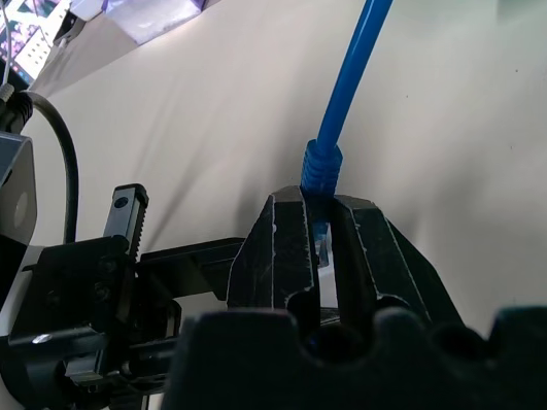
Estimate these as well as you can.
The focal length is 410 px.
Which would the camera see as farther away: the point at x=522, y=236 or the point at x=392, y=206?
[A] the point at x=522, y=236 [B] the point at x=392, y=206
B
For the log: distance between the point at x=412, y=220 and the point at x=207, y=212?
[A] 0.178 m [B] 0.114 m
B
How far from the camera would you say the point at x=298, y=121 is?
[A] 2.059 m [B] 0.200 m [C] 0.946 m [D] 0.435 m
B
what depth is the point at x=207, y=212 at
[A] 0.364 m [B] 0.217 m
B
which one closer to camera, the point at x=412, y=220 or the point at x=498, y=243?
[A] the point at x=412, y=220 [B] the point at x=498, y=243
B
Estimate the camera's range to the point at x=124, y=376.
[A] 0.257 m [B] 0.524 m [C] 0.126 m [D] 0.062 m
C
